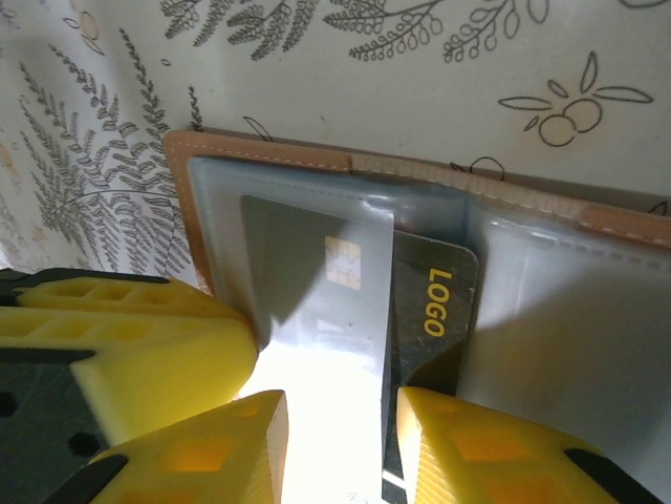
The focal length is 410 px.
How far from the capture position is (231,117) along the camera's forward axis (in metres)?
0.102

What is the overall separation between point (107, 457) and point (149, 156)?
3.70 inches

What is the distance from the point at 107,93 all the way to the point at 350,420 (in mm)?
126

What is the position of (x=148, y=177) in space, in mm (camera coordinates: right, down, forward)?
(-63, -24, 135)

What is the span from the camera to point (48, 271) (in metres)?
0.126

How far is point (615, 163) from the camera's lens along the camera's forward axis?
61 millimetres

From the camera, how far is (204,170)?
0.350 ft

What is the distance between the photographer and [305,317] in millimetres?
110

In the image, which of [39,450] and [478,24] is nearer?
[478,24]

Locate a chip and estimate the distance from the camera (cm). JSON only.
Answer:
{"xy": [343, 263], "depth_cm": 9.3}

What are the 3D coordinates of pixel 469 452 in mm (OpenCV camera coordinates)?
(21, 32, 65)

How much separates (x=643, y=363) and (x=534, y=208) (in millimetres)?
32

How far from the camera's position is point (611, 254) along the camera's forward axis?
0.064 meters

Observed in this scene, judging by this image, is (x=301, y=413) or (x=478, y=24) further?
(x=301, y=413)

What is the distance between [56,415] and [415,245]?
80 mm

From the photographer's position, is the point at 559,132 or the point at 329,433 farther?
the point at 329,433

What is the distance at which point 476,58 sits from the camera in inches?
2.57

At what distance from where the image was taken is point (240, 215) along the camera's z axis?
0.348 feet
